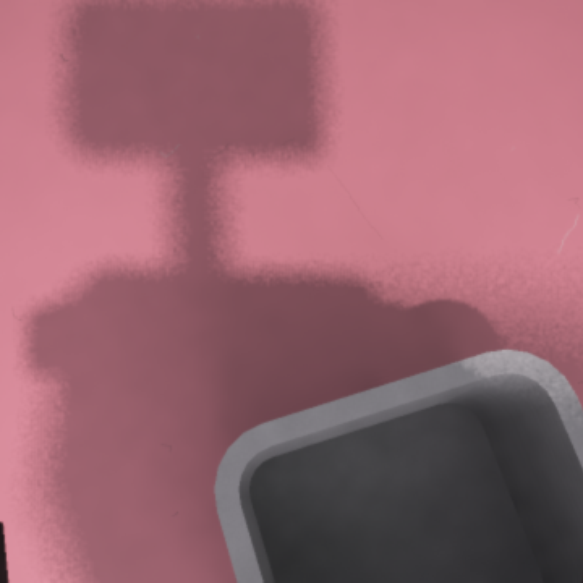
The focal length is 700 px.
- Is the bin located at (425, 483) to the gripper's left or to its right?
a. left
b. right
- b.
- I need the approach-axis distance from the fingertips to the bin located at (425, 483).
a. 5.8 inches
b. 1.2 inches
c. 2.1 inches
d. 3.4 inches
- a.
